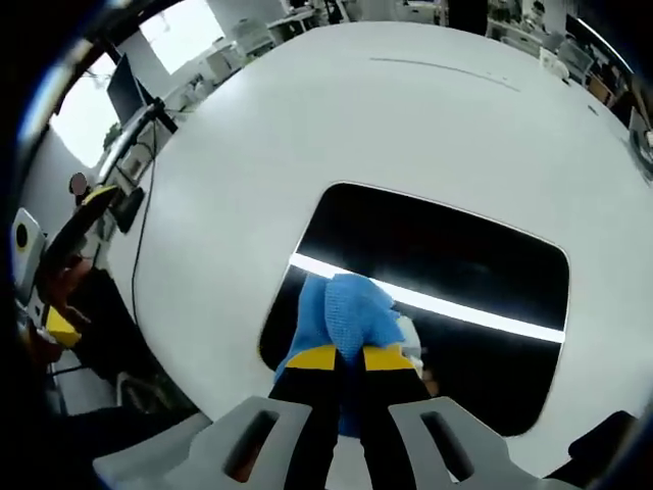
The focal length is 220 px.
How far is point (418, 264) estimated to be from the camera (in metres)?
0.14

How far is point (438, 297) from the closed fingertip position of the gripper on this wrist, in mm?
59

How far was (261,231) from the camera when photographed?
183 mm

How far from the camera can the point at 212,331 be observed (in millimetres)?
159

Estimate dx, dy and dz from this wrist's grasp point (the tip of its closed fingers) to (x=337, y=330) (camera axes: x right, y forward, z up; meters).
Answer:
(-0.012, -0.024, 0.015)

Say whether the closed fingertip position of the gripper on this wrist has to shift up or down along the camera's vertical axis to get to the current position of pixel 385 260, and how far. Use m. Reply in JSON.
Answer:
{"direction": "up", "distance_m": 0.048}

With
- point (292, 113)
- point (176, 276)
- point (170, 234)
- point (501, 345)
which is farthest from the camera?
point (292, 113)

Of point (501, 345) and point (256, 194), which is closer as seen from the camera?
point (501, 345)

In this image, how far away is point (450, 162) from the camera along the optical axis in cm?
16.9

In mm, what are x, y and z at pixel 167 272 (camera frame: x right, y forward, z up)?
(-206, 198, -26)

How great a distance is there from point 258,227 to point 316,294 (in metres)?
0.10

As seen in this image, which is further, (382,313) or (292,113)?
(292,113)

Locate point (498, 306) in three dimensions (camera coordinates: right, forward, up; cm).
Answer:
(10.9, 11.5, -3.9)

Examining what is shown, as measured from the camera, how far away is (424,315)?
0.415ft

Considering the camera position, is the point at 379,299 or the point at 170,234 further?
the point at 170,234

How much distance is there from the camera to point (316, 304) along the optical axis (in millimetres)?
122

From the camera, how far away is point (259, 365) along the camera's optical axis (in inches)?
5.50

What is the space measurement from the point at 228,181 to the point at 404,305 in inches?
9.03

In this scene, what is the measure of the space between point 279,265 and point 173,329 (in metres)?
0.15

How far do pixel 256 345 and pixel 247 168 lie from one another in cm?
18.9

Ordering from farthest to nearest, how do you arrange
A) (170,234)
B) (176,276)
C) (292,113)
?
(292,113) > (170,234) > (176,276)

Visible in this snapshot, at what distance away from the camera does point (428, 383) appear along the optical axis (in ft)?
0.36

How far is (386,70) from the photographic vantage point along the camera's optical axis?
25.8 cm

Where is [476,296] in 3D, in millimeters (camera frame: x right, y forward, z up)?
(93, 122, -31)

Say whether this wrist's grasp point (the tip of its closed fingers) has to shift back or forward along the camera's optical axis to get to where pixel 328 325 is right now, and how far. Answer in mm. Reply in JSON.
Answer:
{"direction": "back", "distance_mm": 21}

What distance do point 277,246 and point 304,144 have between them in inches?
4.75

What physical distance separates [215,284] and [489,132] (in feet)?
1.08
